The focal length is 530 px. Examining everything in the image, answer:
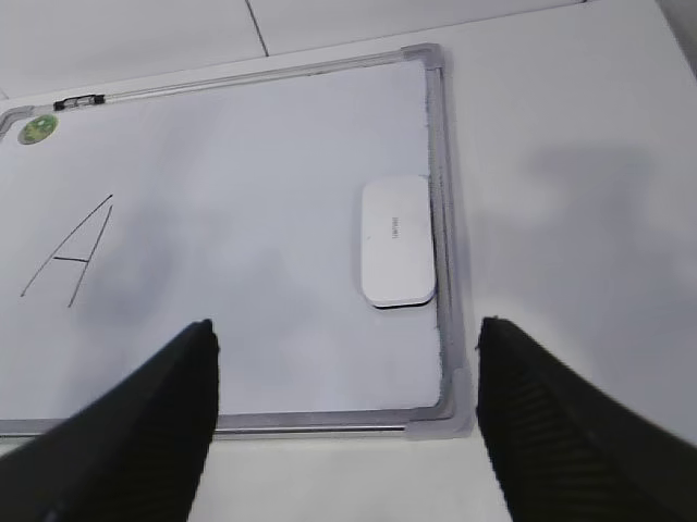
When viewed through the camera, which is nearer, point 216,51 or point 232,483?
point 232,483

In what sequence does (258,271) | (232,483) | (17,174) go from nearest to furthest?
(232,483), (258,271), (17,174)

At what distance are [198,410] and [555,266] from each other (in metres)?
0.401

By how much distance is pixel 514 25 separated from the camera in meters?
0.639

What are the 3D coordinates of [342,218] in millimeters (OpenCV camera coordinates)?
(-8, -23, 522)

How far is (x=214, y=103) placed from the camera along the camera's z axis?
0.669 m

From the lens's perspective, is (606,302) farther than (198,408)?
Yes

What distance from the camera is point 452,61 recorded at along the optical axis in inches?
24.65

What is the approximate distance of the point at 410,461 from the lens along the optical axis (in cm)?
38.6

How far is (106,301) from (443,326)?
325mm

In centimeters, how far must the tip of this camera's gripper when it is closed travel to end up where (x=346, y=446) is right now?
30.8

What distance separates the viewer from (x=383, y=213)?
18.88 inches

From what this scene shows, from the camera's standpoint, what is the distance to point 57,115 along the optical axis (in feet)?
2.368

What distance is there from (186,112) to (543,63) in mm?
426

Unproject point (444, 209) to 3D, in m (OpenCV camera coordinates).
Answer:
(0.088, -0.030, 0.504)

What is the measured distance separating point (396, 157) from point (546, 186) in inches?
5.87

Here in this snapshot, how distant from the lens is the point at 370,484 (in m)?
0.383

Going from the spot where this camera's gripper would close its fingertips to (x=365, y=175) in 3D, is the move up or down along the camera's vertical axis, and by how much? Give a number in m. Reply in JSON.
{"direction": "up", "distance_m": 0.093}

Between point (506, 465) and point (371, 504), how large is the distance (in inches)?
12.11

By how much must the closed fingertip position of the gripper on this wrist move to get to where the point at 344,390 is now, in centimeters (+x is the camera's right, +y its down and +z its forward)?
(-0.4, 9.3, 30.1)

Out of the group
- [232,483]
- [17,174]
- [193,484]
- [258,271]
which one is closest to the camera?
[193,484]

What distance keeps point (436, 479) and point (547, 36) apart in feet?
1.628

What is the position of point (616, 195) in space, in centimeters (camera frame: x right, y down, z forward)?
(23.7, -4.1, 47.9)

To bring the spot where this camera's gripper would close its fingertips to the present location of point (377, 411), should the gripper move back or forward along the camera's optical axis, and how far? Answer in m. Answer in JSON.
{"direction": "forward", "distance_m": 0.283}

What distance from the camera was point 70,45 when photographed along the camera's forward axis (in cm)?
71.5

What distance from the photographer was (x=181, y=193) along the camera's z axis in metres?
0.588

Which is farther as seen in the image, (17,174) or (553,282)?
(17,174)
